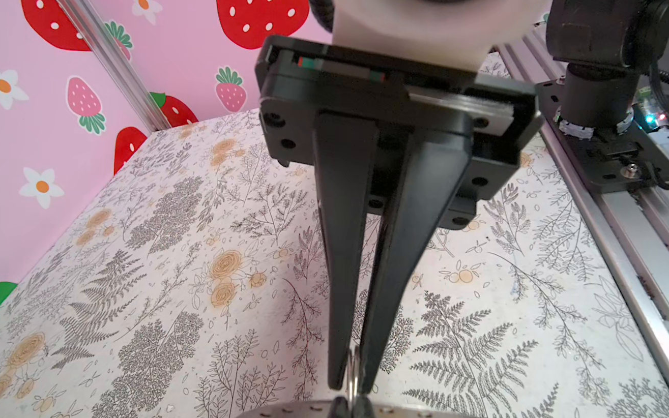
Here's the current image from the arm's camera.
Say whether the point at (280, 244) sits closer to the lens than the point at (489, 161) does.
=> no
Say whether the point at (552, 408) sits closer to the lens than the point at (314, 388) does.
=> yes
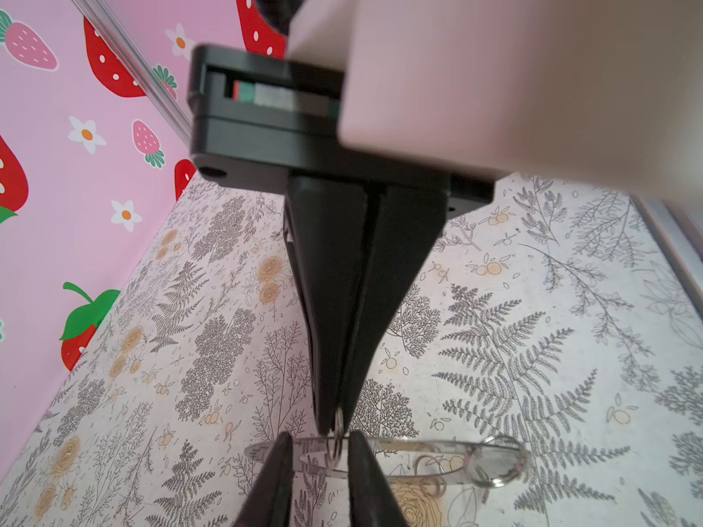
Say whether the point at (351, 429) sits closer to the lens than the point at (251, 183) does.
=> no
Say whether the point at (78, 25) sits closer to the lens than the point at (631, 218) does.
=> no
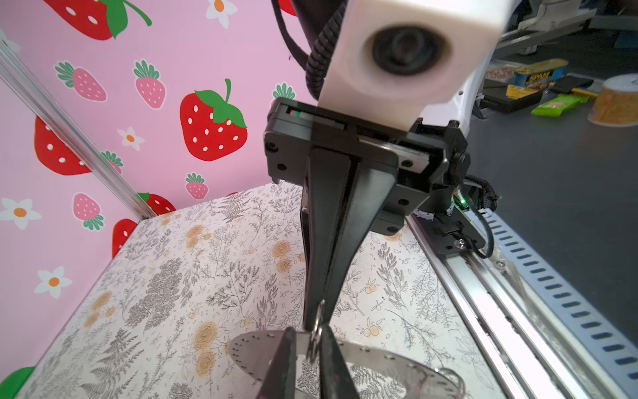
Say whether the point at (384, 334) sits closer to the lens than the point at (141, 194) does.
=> yes
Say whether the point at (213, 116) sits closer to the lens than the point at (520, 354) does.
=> no
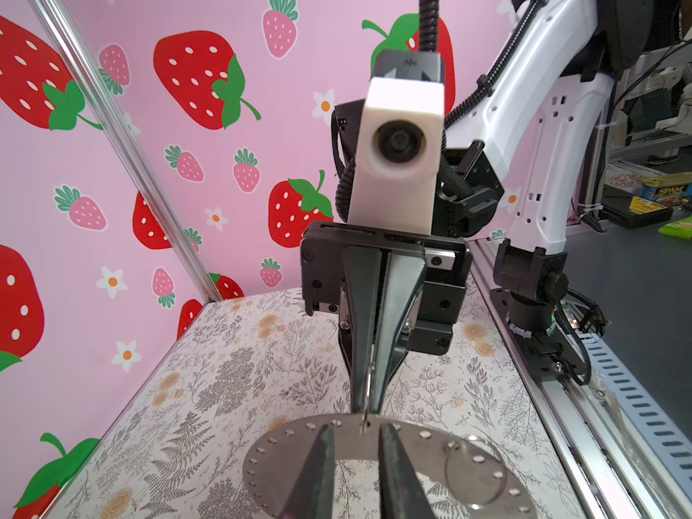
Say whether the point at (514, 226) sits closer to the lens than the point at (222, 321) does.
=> yes
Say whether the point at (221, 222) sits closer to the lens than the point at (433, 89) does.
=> no
